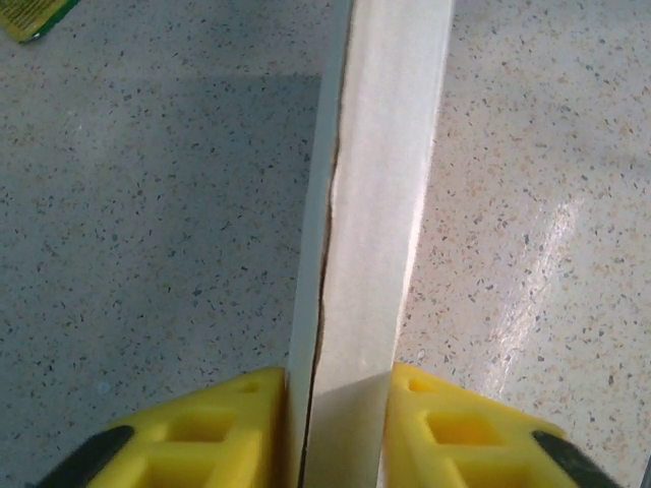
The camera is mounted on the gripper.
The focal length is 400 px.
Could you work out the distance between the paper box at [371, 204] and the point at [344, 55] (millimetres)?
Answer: 26 mm
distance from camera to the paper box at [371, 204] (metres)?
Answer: 0.072 m
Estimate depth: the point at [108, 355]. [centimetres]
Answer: 21.8 cm
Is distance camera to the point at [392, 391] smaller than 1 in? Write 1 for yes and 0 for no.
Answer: 0
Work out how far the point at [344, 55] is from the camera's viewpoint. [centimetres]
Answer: 6.9 cm
